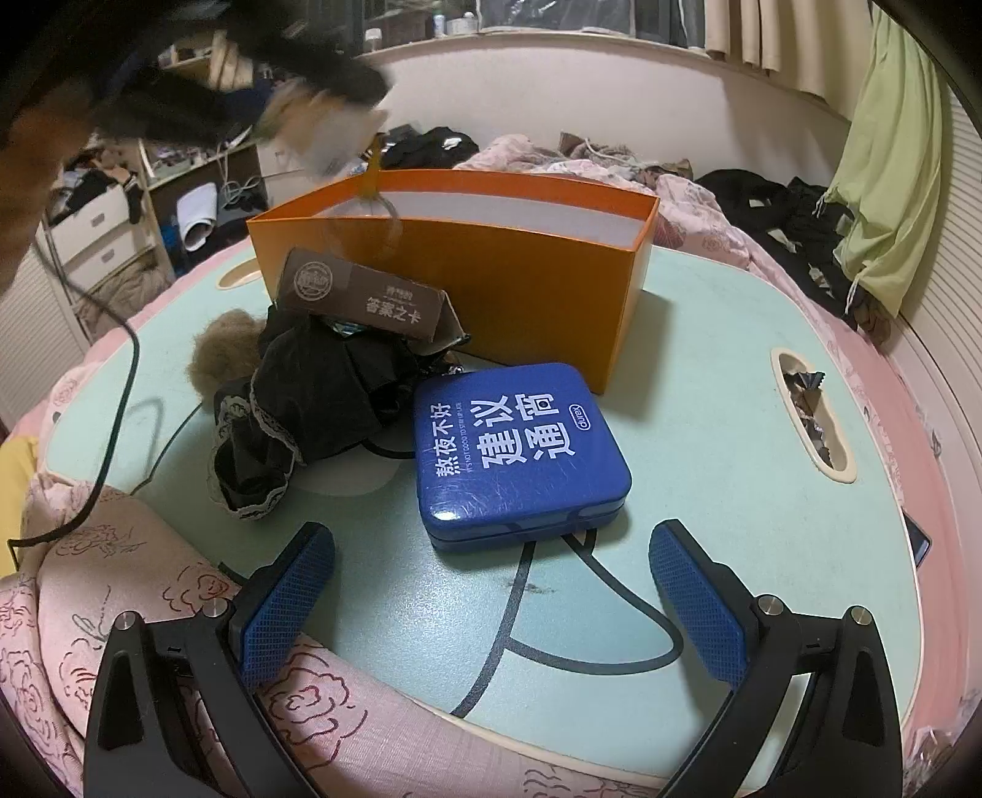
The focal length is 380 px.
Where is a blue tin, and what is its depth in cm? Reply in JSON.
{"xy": [520, 458], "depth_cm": 11.2}
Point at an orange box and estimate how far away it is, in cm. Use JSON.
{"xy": [540, 264], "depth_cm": 13.5}
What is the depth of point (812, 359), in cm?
19.1
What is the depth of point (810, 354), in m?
0.195
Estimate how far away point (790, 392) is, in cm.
16.6
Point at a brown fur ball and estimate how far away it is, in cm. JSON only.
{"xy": [226, 350], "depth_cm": 15.0}
